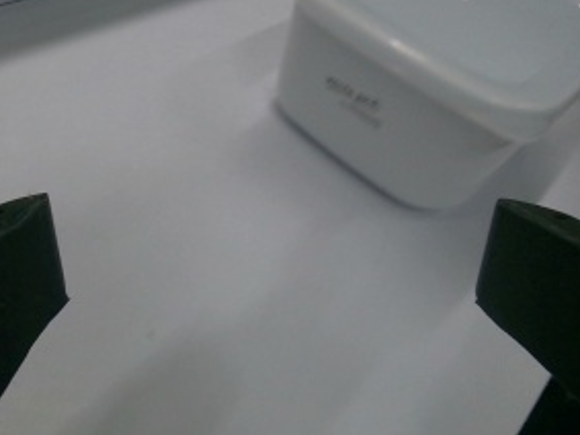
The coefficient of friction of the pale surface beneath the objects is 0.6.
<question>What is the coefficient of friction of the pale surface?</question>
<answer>The coefficient of friction of the pale surface is 0.6.</answer>
<question>What is the depth separation between pixel (310, 411) and pixel (273, 27), the farther of the two, in cm?</question>
<answer>13.1 centimetres</answer>
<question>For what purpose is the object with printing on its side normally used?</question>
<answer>It is normally used for storing or holding items.</answer>
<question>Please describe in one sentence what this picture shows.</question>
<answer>A white plastic container with rounded corners and faint printing on its side rests on a pale surface, with two dark gripper fingers visible at the left and right edges.</answer>
<question>From where this photo was taken, how far away is the container near (439, 78), in cm?</question>
<answer>16.6 centimetres</answer>
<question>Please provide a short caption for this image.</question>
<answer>White container between dark gripper fingers</answer>
